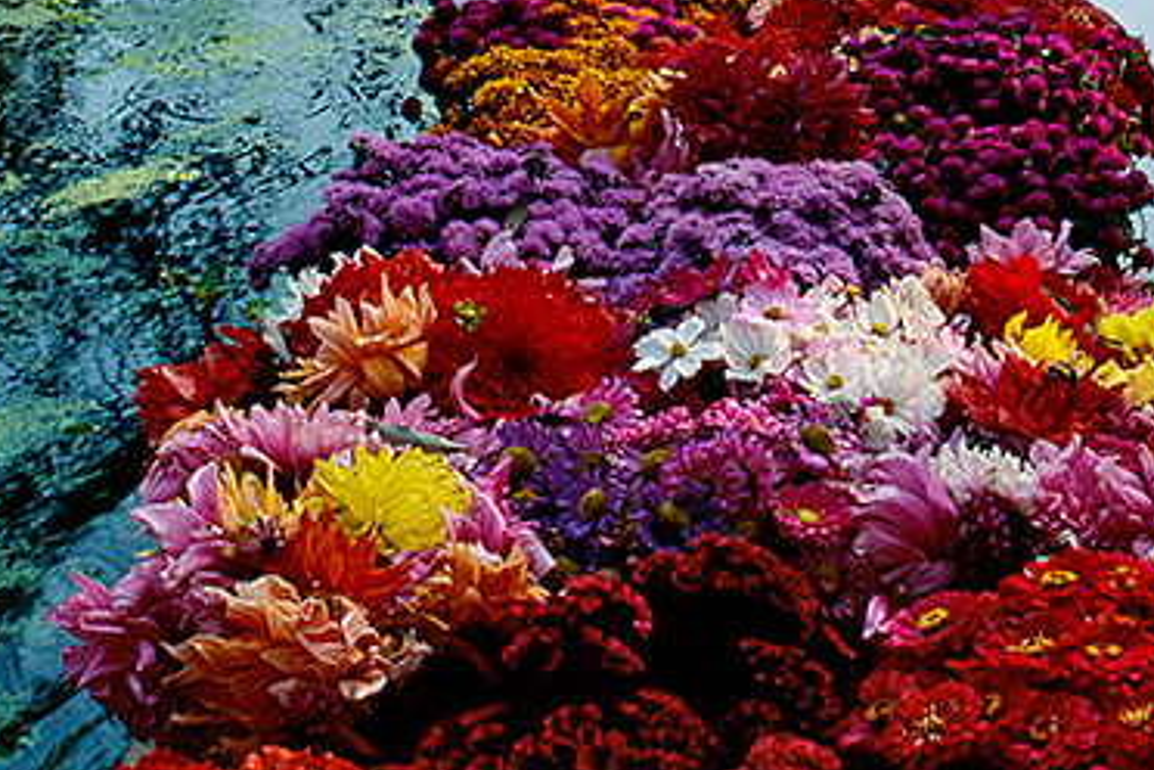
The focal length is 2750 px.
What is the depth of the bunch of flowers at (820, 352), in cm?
290.0
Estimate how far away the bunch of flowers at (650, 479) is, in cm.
267.8
